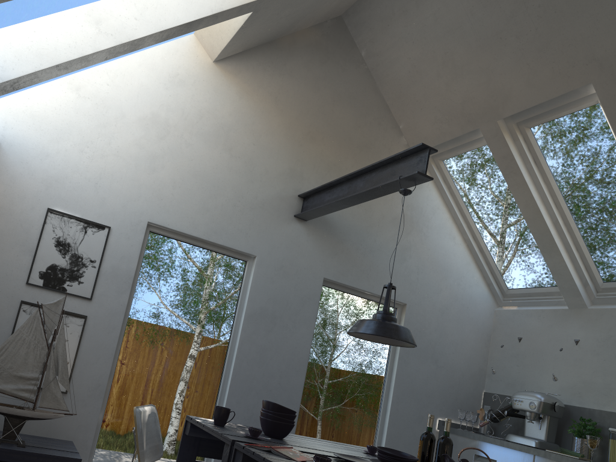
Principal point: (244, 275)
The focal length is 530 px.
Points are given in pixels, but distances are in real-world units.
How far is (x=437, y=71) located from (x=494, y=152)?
872mm

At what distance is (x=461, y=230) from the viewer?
5.53 metres

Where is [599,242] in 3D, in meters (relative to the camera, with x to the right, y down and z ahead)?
(3.05, -0.29, 4.50)

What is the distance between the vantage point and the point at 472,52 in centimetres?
428

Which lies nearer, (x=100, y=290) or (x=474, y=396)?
(x=100, y=290)

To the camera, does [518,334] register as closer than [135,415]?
No

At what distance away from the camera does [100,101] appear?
13.4 ft

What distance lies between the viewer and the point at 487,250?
550 centimetres

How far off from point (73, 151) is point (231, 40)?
1.53 meters

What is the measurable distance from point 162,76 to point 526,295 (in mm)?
4134

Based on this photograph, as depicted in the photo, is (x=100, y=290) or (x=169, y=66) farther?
(x=169, y=66)

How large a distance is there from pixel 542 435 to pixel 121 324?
12.2 ft

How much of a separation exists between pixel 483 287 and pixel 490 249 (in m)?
0.42

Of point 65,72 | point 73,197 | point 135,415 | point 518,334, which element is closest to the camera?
point 135,415

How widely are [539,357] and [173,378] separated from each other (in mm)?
3493

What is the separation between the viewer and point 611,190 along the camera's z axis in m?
4.19

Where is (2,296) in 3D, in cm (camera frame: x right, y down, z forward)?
(-170, 14, 371)

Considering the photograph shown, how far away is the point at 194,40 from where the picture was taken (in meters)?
4.46

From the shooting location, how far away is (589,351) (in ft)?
15.2

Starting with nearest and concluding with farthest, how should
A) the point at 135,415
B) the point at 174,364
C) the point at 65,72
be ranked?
the point at 135,415 < the point at 65,72 < the point at 174,364

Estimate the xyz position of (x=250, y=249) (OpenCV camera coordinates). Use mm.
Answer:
(67, -223, 4525)

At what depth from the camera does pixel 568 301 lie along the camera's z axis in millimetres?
4869

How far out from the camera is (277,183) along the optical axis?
4.68m
